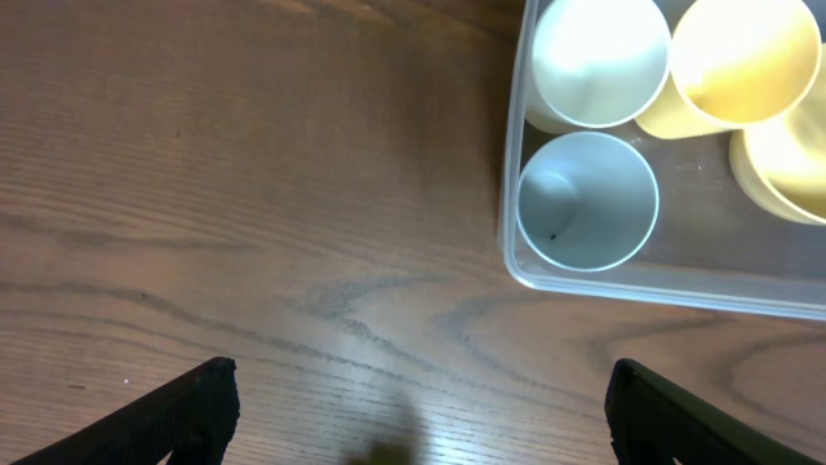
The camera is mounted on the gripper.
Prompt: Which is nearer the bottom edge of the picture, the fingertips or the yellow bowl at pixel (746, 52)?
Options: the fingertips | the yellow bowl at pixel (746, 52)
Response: the fingertips

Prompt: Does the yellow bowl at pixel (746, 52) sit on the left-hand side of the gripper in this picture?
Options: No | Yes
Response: No

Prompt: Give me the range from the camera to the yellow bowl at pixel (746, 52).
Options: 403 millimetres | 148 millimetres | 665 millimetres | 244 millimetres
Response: 244 millimetres

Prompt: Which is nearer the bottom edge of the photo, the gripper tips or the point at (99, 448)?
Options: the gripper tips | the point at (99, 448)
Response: the point at (99, 448)

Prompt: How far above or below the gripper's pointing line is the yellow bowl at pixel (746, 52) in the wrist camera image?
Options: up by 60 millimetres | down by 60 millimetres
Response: up by 60 millimetres

